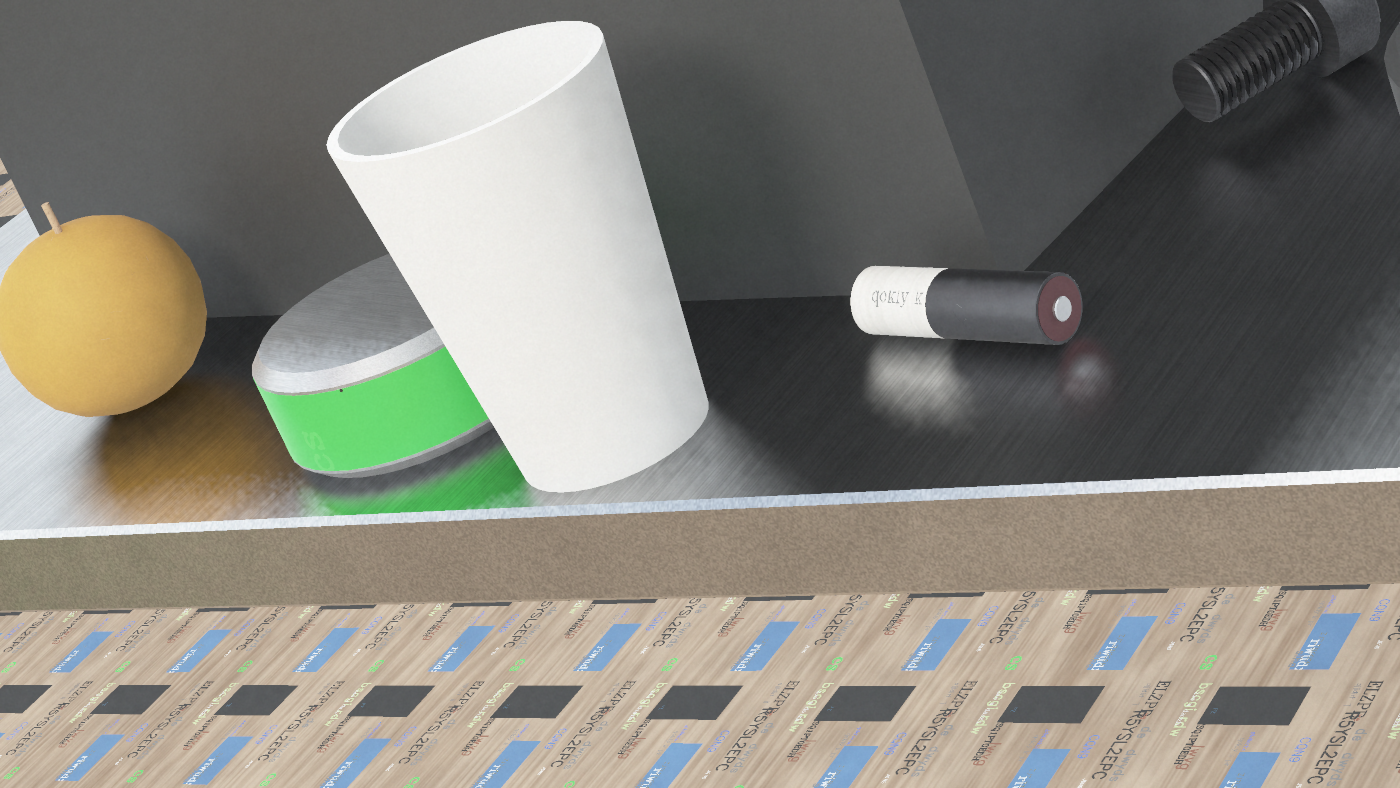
Query: What is the distance between the camera and the spot at pixel [126, 416]? Tell me briefly.
Result: 96.9 cm, roughly.
Query: So how far is the cup seen at [533, 248] from the bolt seen at [1274, 51]? Tell me briefly.
Result: approx 22.3 cm
Query: Can you estimate how far the spot at pixel [126, 416] is from the spot at pixel [781, 295]? Tell me briefly.
Result: Close to 23.8 cm.
